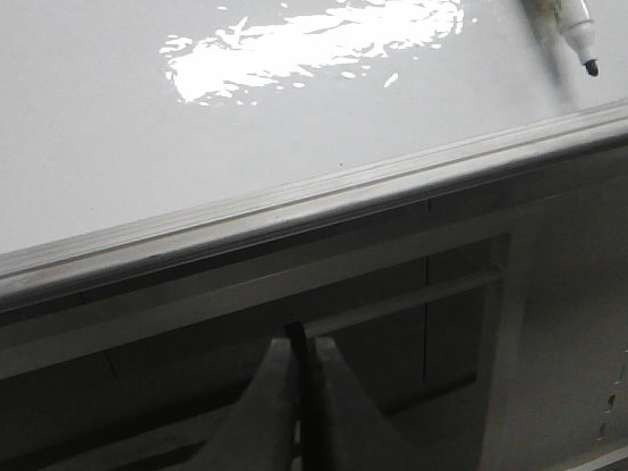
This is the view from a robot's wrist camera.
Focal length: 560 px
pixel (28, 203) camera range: 9.1 inches
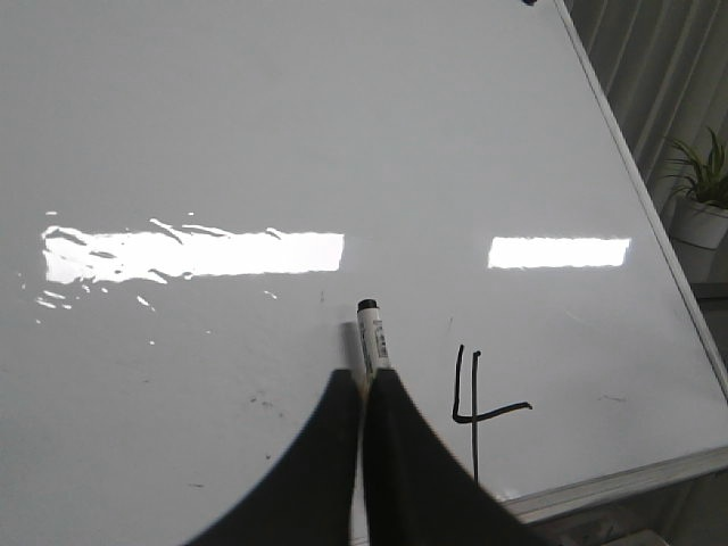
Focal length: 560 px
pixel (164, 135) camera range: 15.0 inches
